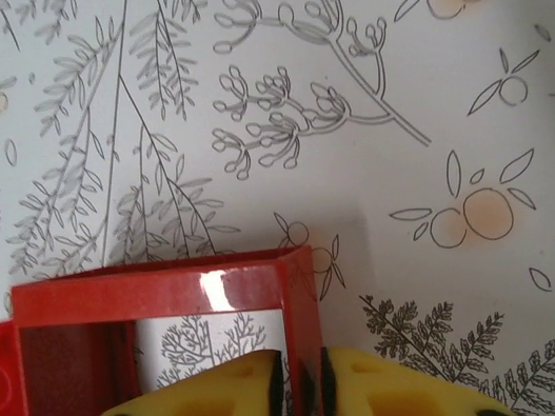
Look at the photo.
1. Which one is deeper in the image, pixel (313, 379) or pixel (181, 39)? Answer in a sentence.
The more distant is pixel (181, 39).
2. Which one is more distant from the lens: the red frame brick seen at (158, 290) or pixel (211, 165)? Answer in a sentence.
I think pixel (211, 165).
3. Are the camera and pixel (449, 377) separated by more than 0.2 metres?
no
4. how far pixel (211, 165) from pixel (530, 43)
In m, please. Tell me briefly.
Somewhere around 0.086 metres.
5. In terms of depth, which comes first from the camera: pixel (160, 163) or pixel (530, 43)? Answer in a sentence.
Pixel (530, 43) is closest.
